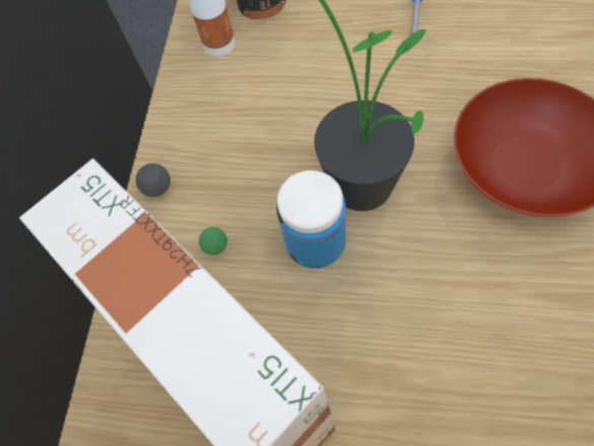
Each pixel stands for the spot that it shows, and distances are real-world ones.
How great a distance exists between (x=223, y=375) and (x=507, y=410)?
371mm

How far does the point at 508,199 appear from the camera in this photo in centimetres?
62.2

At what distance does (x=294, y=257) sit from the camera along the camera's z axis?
23.74 inches

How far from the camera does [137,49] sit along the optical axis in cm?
168.9

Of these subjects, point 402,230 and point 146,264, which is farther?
point 402,230

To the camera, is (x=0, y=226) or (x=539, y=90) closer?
(x=539, y=90)

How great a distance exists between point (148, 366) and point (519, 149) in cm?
53.9

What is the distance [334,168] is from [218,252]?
17.2 centimetres

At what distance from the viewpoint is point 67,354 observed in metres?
0.951

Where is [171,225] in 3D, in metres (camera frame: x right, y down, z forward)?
(-0.156, 0.003, 0.658)

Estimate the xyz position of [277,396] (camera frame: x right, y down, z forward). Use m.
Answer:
(-0.010, 0.090, 0.277)

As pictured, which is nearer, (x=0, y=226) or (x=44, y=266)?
(x=0, y=226)

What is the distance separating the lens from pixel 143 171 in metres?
0.645

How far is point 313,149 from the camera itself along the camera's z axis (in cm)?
68.7

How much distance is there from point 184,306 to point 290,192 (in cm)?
25.2

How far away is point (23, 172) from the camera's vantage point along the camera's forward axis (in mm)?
800

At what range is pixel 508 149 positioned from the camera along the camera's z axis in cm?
65.7
